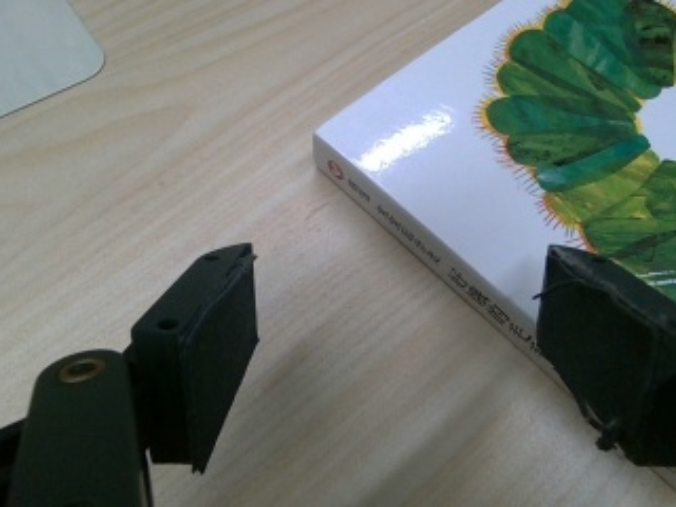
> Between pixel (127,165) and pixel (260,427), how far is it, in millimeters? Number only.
91
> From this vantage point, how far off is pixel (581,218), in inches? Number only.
4.7
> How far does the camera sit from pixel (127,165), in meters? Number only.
0.146
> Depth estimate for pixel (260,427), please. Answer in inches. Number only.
4.4
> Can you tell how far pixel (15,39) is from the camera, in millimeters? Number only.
172
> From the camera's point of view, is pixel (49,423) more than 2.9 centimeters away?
Yes
